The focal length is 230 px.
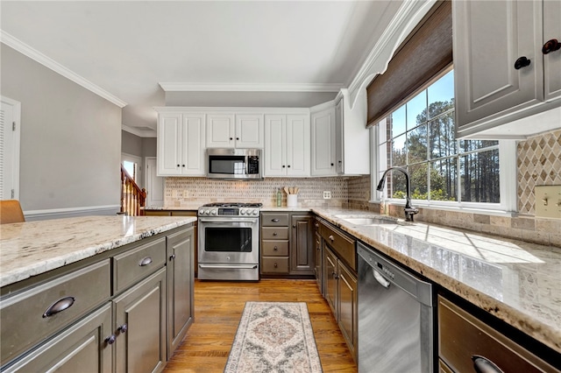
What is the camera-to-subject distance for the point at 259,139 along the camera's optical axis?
10.7 feet

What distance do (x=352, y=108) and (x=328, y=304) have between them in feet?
7.19

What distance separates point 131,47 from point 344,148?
2.69 m

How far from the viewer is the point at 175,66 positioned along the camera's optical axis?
295 centimetres

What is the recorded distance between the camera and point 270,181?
11.7ft

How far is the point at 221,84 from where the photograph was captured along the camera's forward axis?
11.1 feet

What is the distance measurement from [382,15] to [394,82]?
61cm

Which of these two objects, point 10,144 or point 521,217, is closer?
point 521,217

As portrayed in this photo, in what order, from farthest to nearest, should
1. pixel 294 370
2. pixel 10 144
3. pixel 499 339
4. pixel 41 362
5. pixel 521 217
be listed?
pixel 10 144, pixel 294 370, pixel 521 217, pixel 41 362, pixel 499 339

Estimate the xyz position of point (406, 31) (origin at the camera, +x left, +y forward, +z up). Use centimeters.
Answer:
(-95, 171, 117)

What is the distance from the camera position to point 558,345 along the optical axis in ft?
1.23

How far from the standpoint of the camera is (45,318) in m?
0.66

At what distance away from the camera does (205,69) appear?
300 centimetres

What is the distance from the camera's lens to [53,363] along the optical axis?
26.7 inches

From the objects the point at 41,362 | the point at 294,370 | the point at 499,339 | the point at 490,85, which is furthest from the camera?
the point at 294,370

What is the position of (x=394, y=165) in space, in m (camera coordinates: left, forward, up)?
(-1.17, 2.33, 0.22)

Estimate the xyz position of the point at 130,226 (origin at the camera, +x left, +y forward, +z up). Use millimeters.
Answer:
(863, 1306, -229)

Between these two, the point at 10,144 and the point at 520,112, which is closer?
the point at 520,112

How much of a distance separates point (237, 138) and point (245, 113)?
384 millimetres

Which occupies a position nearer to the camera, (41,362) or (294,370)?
(41,362)

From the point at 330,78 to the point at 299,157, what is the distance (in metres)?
1.19

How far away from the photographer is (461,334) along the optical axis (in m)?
0.60

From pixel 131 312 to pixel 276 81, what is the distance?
10.4ft
